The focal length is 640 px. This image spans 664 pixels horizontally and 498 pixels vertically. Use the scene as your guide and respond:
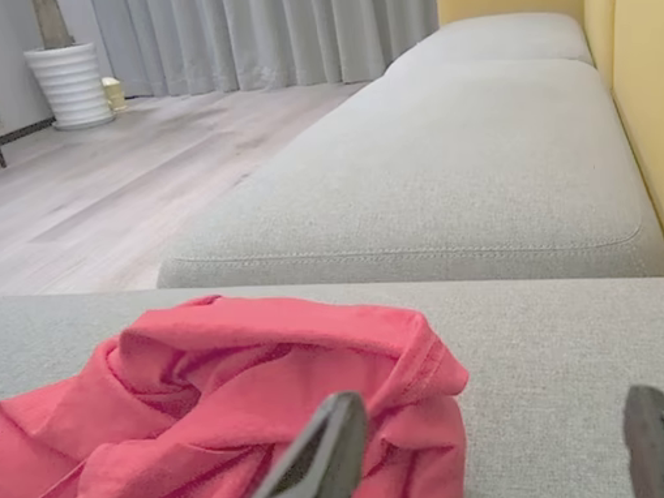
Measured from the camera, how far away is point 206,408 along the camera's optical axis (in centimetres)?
24.3

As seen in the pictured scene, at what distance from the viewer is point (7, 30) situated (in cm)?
357.2

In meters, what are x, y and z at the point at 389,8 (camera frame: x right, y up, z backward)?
(0.335, 1.307, -3.789)

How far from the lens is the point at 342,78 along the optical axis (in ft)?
13.10

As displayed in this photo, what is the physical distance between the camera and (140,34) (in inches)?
167.76

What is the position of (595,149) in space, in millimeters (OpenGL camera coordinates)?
(342, 136, -823)

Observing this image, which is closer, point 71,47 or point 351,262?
point 351,262

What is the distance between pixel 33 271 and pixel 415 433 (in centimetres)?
174.9

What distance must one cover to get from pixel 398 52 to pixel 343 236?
132.24 inches

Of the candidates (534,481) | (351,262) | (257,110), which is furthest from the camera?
(257,110)

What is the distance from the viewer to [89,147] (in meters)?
3.15

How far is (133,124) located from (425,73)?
7.881ft

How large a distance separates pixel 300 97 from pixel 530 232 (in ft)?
10.38

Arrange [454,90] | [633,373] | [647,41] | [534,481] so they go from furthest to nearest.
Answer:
[454,90] → [647,41] → [633,373] → [534,481]

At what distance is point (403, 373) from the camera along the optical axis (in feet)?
0.70

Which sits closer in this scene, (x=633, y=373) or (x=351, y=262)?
(x=633, y=373)

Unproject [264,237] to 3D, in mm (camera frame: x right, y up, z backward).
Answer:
(-69, 10, -729)

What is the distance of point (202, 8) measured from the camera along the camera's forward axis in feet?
13.43

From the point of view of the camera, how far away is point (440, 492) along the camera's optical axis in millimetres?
222

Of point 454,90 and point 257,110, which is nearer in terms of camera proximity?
point 454,90

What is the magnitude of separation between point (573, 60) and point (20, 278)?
1.44 meters

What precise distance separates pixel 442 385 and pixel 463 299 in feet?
0.79

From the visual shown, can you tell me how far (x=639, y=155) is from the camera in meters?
0.89
